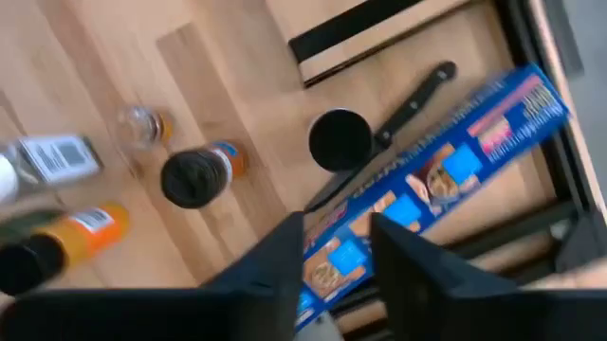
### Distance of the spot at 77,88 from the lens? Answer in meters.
About 0.312 meters.

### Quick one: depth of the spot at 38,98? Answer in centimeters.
Depth: 31.4 centimeters.

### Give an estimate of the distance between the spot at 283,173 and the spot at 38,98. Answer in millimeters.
Somewhere around 265 millimeters.

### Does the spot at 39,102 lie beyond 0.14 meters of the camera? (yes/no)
yes

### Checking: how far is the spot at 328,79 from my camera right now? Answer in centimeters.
The spot at 328,79 sits about 31.1 centimeters away.

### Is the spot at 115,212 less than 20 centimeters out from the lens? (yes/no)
no

